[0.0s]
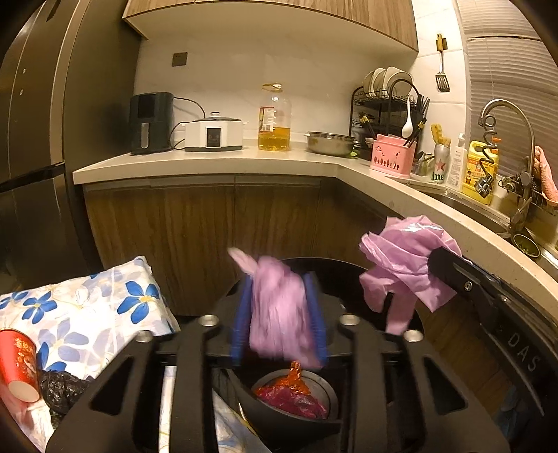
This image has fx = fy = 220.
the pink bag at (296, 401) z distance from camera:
10 inches
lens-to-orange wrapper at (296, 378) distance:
13 inches
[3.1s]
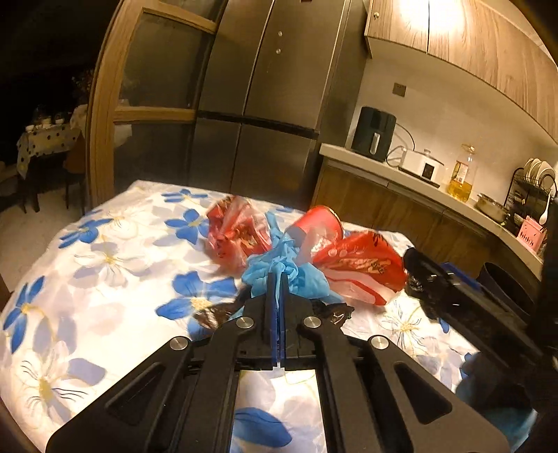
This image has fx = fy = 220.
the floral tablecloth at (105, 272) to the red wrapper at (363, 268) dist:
11 inches
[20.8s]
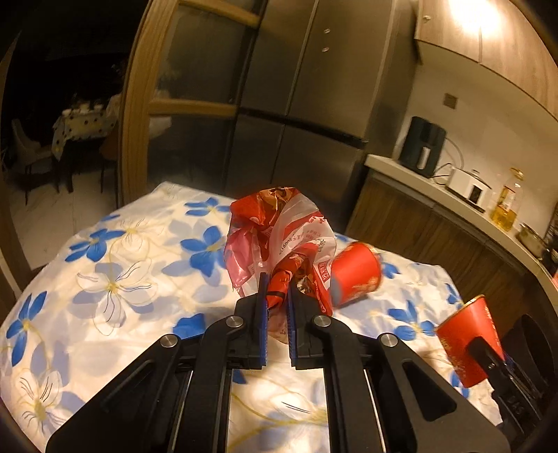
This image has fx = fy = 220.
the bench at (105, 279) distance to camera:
7 inches
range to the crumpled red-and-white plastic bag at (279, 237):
5 inches
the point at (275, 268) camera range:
5 inches
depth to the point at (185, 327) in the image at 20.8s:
7 inches
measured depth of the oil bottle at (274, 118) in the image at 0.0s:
35 inches
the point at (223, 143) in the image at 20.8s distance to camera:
47 inches
